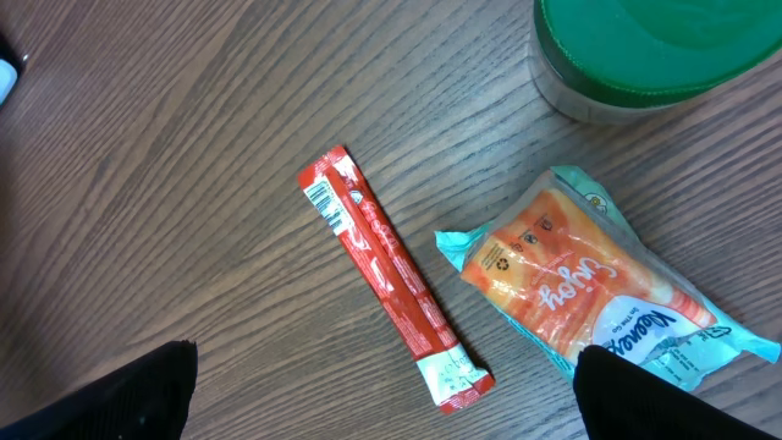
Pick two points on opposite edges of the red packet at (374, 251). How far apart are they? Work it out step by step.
Physical span ≈ 15.6 cm
Opposite edges: (316, 160), (471, 402)
Span in the image = √((471 − 316)² + (402 − 160)²) = 287 px
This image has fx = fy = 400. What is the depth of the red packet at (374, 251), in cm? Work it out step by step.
Depth = focal length × physical span ÷ span in the image = 400 × 15.6 ÷ 287 = 21.7 cm
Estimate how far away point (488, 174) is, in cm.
20.2
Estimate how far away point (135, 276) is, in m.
0.29
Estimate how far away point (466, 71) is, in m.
0.20
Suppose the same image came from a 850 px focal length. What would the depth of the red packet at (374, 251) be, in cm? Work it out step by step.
Depth = focal length × physical span ÷ span in the image = 850 × 15.6 ÷ 287 = 46.2 cm
